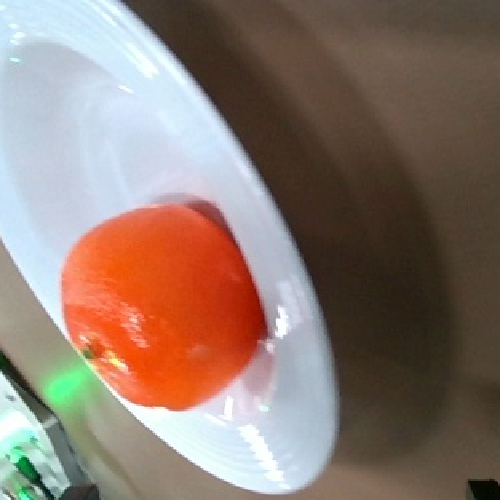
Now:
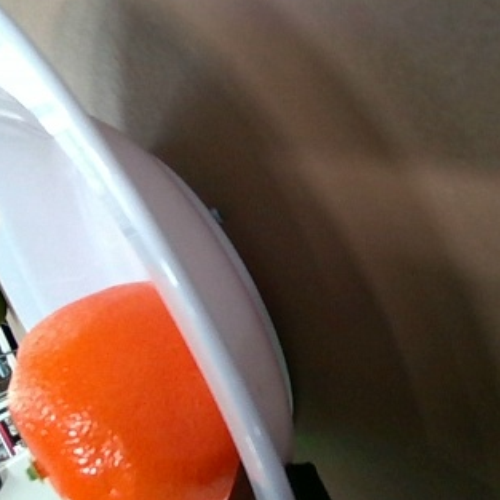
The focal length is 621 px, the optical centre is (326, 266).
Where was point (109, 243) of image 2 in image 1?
[90, 191]
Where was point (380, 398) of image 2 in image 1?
[337, 301]
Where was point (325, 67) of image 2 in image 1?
[317, 99]
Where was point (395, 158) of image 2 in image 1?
[362, 159]
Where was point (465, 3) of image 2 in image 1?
[415, 89]
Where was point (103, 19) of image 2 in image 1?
hidden
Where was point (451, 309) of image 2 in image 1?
[392, 246]
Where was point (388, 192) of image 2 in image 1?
[356, 177]
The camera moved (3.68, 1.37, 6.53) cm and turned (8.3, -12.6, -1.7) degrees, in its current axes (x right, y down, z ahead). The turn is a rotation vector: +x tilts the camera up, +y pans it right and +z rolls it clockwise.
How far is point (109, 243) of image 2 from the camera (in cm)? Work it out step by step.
Match in image 1: (90, 191)
Lens distortion: small
With the camera's turn undone = (90, 191) rotated by (-8.3, 12.6, 1.7) degrees = (239, 279)
Parallax in x = 239 - 109 = 130 px
Pixels from centre = 239 - 326 = -87 px
Depth = (focal length * move right - pixels from centre * move ahead) / parallax = (621 * 3.68 - (-87) * 6.53) / 130 = (2285.28 - (-568.11)) / 130 = 2853.39 / 130 = 21.9 cm
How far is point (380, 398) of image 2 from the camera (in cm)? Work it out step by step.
Match in image 1: (337, 301)
Lens distortion: small
With the camera's turn undone = (337, 301) rotated by (-8.3, 12.6, 1.7) degrees = (476, 398)
Parallax in x = 476 - 380 = 96 px
Pixels from centre = 476 - 326 = 150 px
Depth = (focal length * move right - pixels from centre * move ahead) / parallax = (621 * 3.68 - 150 * 6.53) / 96 = (2285.28 - 979.5) / 96 = 1305.78 / 96 = 13.6 cm
